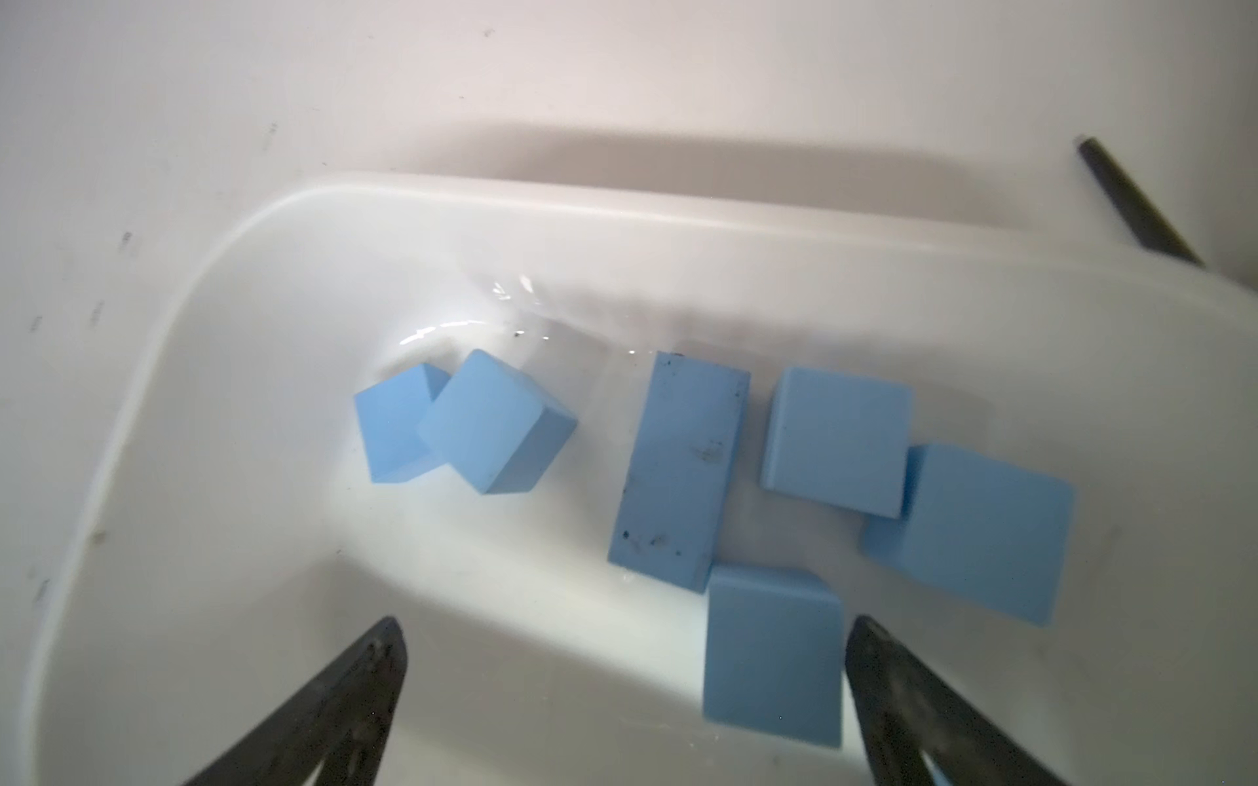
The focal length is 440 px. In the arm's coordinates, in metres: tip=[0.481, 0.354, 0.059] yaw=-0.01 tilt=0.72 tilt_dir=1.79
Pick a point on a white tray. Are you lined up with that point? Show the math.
White tray: at (1072, 355)
Spot straight below the gripper: (654, 598)
Gap right in the image ≈ 0.090 m
Gap up in the image ≈ 0.054 m
Image right, in the arm's axes = (cos(yaw), sin(yaw)) = (cos(-0.01), sin(-0.01)) = (1.000, -0.010)
Image up, in the arm's axes = (-sin(yaw), cos(yaw)) = (0.010, 1.000)
Move = gap right × image right + gap up × image up = 0.090 × (1.000, -0.010) + 0.054 × (0.010, 1.000) = (0.091, 0.053) m
Target = tip + move = (0.481, 0.354) + (0.091, 0.053) = (0.572, 0.407) m
Length of the move = √(0.091² + 0.053²) = 0.105 m
Lined up (within 0.02 m)? 0.105 ≥ 0.02, so no
